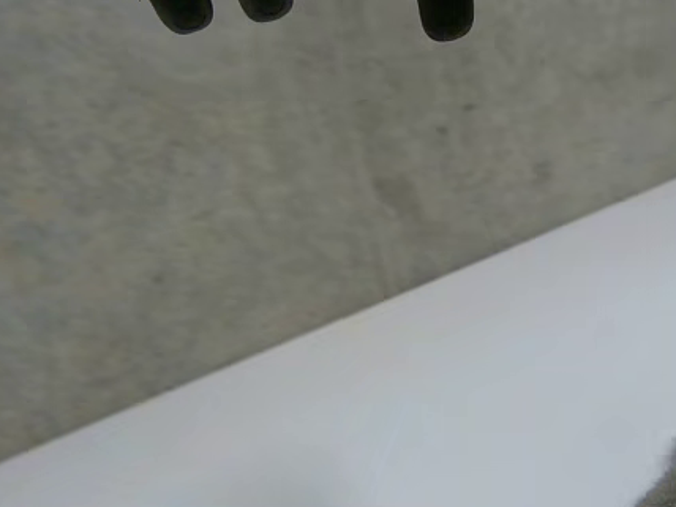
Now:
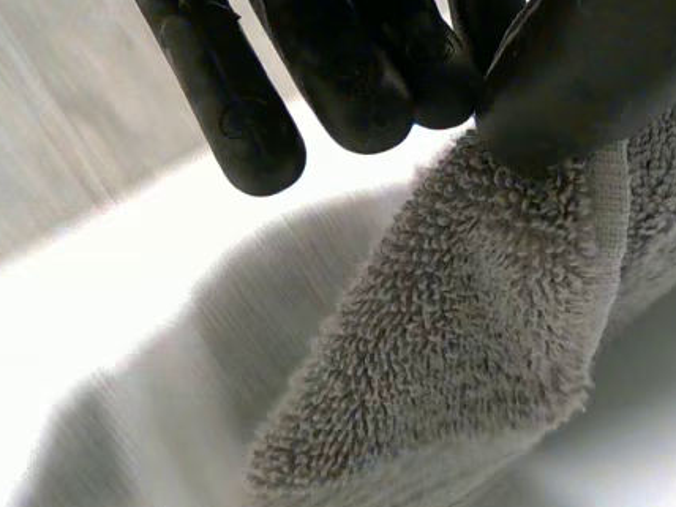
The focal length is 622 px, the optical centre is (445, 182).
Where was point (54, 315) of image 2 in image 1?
[358, 402]
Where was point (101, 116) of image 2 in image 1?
[407, 201]
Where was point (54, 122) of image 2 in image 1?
[368, 201]
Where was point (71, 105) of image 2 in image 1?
[386, 187]
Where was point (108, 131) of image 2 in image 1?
[409, 217]
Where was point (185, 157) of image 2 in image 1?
[468, 254]
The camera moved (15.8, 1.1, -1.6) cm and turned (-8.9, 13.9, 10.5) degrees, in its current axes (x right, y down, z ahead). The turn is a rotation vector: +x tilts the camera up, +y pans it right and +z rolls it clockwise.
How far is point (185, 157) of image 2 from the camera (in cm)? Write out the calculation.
Match in image 1: (468, 254)
Lens distortion: small
Corrected for the turn = (468, 254) rotated by (8.9, -13.9, -10.5) degrees = (320, 166)
Shift in x = 320 - 185 = 135 px
Pixels from centre = 320 - 445 = -125 px
Depth = (focal length · move right - pixels from centre · move ahead) / shift = (622 · 15.8 - (-125) · (-1.6)) / 135 = (9827.6 - 200) / 135 = 9627.6 / 135 = 71.3 cm
